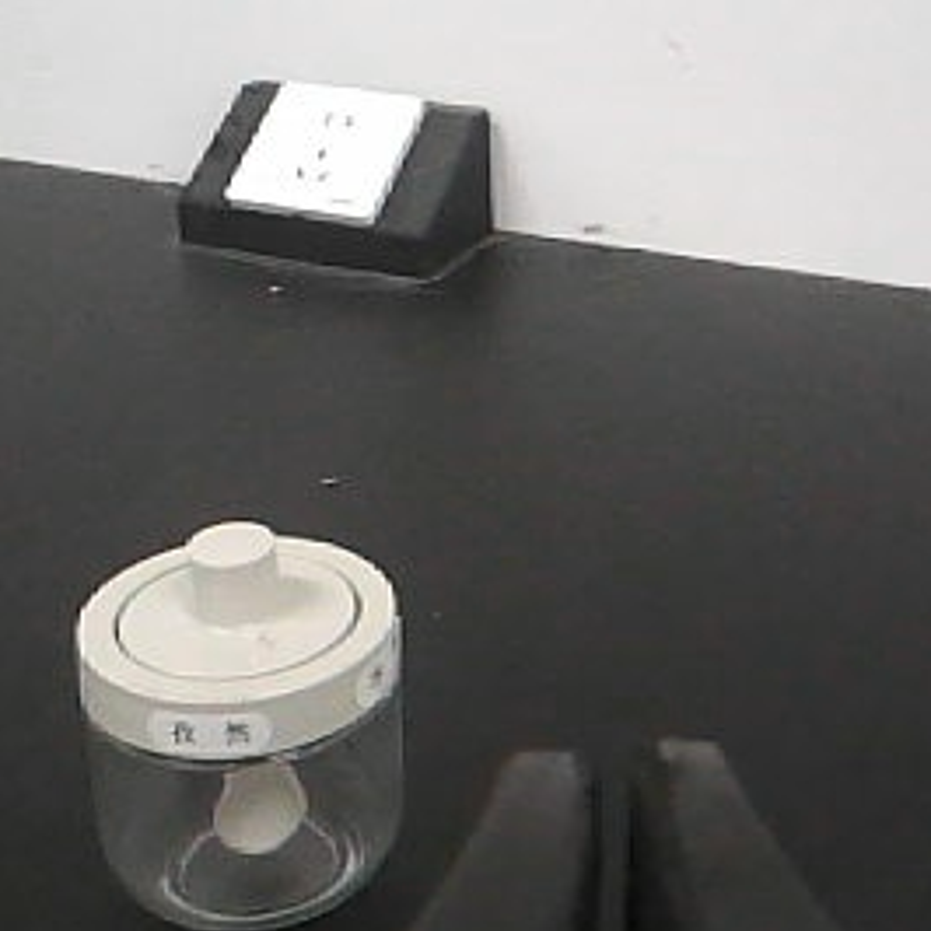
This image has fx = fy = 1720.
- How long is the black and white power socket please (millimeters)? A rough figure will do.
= 157
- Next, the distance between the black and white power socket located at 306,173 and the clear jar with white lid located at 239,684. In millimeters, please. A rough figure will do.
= 542
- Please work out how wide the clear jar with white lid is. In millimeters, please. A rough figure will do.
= 78
